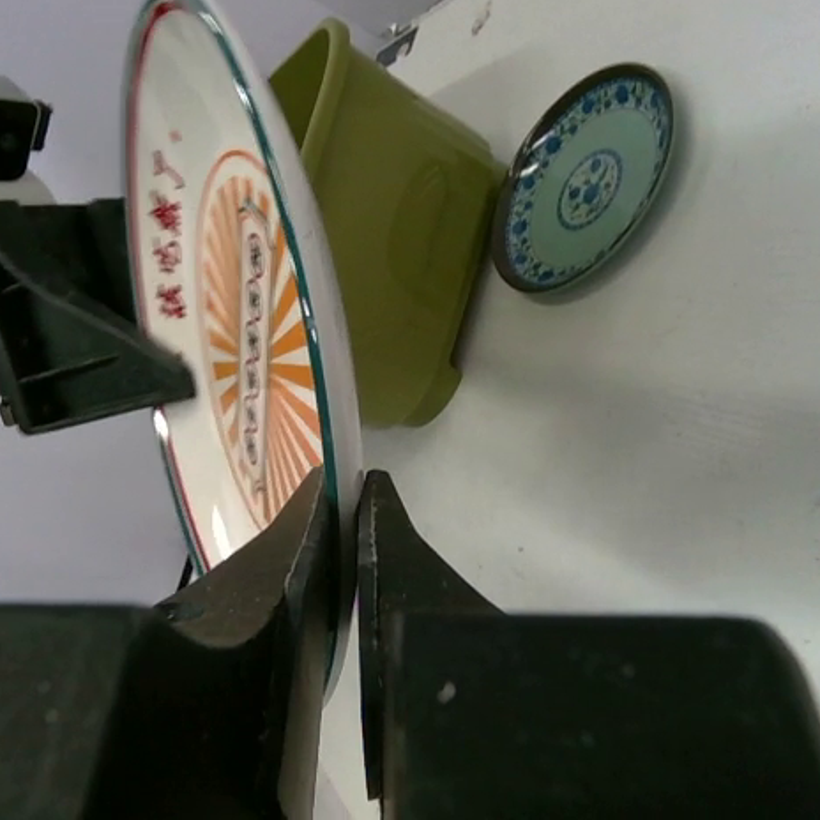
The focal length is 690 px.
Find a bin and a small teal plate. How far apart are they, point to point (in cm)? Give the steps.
Bin: pixel (400, 220), depth ≈ 45.9 cm
Small teal plate: pixel (587, 177), depth ≈ 44.3 cm
Difference across the image ≈ 12.2 cm
Depth difference = 45.9 - 44.3 = 1.6 cm
Total distance = √(difference across the image² + depth difference²) = √(12.2² + 1.6²) = 12.3 cm
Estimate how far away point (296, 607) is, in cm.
7.5
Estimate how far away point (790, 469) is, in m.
0.282
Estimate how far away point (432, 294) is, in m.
0.482
